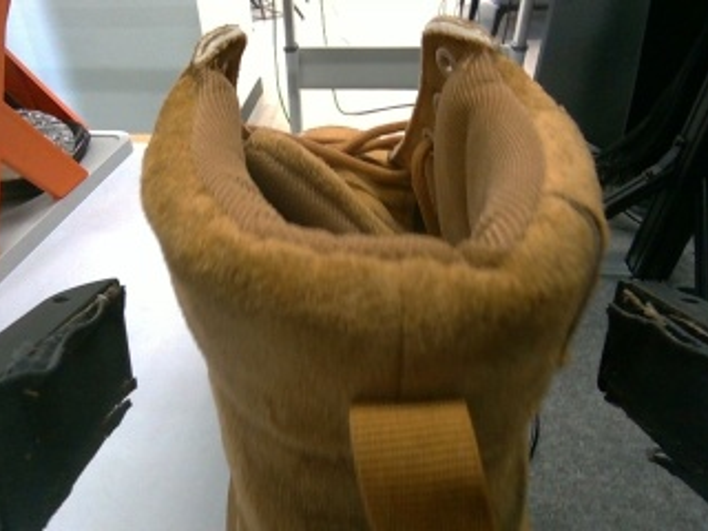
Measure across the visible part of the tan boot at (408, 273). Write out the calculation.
True span ≈ 6.2 cm
Endpoints: (171, 273), (596, 273)
Apparent span = 596 − 171 = 425 px
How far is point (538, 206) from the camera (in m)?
0.070
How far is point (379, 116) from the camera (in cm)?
213.9
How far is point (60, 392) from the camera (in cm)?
6.7
